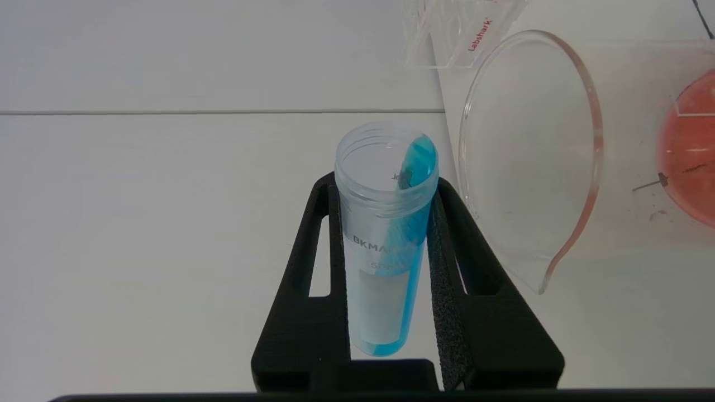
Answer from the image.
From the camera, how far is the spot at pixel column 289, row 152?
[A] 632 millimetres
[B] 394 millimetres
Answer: [B] 394 millimetres
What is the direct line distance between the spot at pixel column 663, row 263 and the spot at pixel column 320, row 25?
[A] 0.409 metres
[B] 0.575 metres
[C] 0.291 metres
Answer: [A] 0.409 metres
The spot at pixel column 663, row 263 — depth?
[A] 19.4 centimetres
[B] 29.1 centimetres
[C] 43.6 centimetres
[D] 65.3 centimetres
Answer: [A] 19.4 centimetres
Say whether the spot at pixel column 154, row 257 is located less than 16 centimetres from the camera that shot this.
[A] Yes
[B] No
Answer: [B] No
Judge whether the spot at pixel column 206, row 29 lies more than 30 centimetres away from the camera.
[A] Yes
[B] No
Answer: [A] Yes
